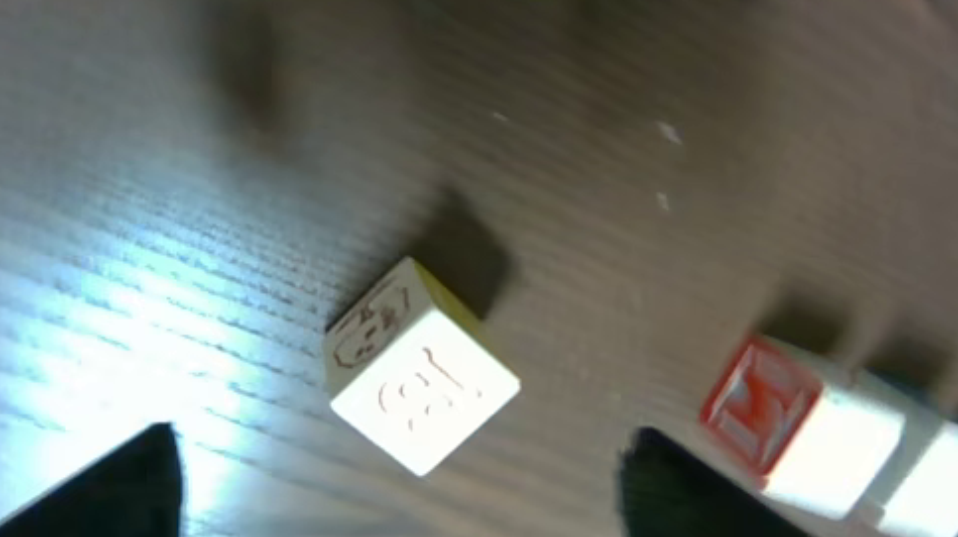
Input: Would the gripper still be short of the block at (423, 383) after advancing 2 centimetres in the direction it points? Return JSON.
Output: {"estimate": true}
